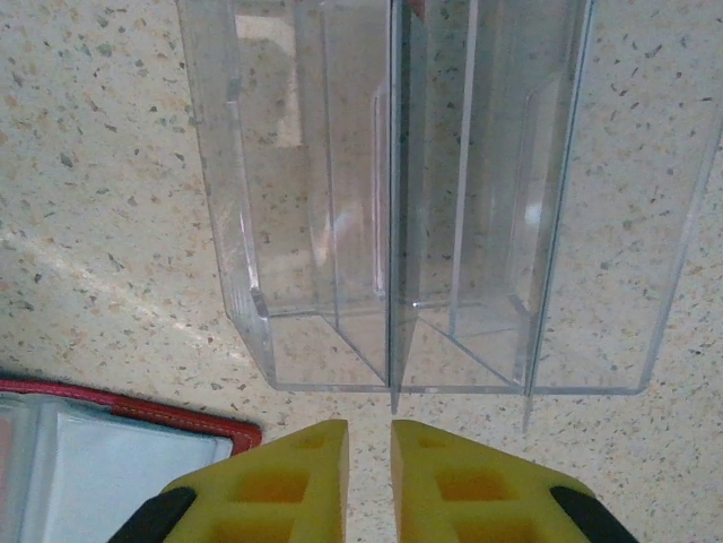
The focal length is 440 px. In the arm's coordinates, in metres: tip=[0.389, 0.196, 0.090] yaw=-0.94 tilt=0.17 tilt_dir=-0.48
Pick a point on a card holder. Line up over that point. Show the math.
Card holder: pixel (148, 411)
Going straight down, the gripper lands at: (335, 294)
Error right in the image ≈ -0.074 m
Error up in the image ≈ -0.044 m
Image right, in the arm's axes = (cos(yaw), sin(yaw)) = (cos(-0.94), sin(-0.94)) = (0.590, -0.808)
Image up, in the arm's axes = (-sin(yaw), cos(yaw)) = (0.808, 0.590)
Move = error right · image right + error up · image up = -0.074 · (0.590, -0.808) + (-0.044) · (0.808, 0.590) = (-0.079, 0.034) m
Target = tip + move = (0.389, 0.196) + (-0.079, 0.034) = (0.310, 0.230) m
Distance to move = √((-0.079)² + 0.034²) = 0.086 m
Lined up already (within 0.02 m)? 0.086 ≥ 0.02, so no
